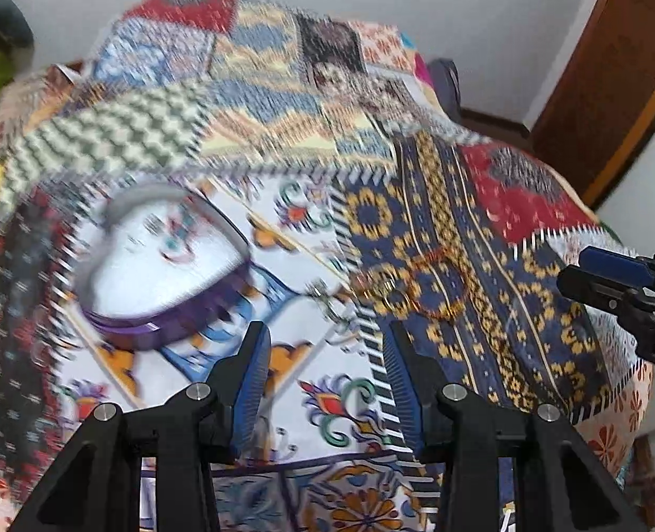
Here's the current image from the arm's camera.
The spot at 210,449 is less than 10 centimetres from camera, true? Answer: yes
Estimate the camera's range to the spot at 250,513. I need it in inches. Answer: approximately 4.5 inches
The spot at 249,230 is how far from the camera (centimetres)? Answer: approximately 21.7 centimetres
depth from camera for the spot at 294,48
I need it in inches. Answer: approximately 21.1 inches
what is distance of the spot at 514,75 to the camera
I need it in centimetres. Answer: approximately 149.4 centimetres
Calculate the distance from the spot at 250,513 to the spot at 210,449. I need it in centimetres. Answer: approximately 8.8 centimetres
